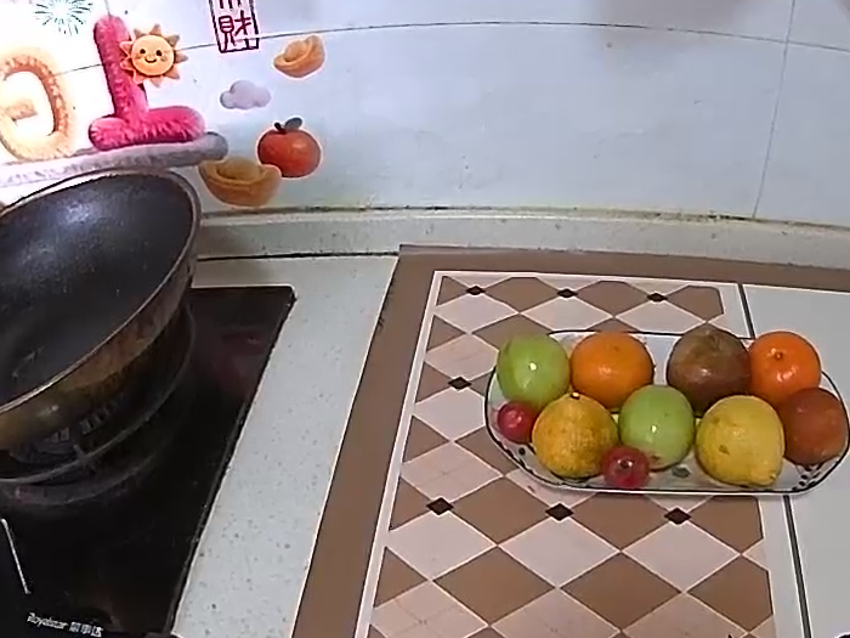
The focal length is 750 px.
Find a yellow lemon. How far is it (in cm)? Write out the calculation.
Location: (738, 442)
Edge pixels: (734, 484), (745, 395)
Size in pixels = sqrt((745 - 734)**2 + (484 - 395)**2) = 90 px
Real size ~ 6.2 cm
Distance from the camera = focal length * real size / size in pixels = 750 * 6.2 / 90 = 51.7 cm
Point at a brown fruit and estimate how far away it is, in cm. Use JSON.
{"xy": [704, 366], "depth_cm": 53.4}
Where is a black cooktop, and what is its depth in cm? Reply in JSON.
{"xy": [44, 591], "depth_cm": 47.2}
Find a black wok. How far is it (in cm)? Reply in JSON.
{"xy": [44, 311], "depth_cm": 58.4}
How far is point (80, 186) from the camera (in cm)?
58.3
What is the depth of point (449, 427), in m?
0.577
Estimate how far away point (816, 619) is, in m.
0.457
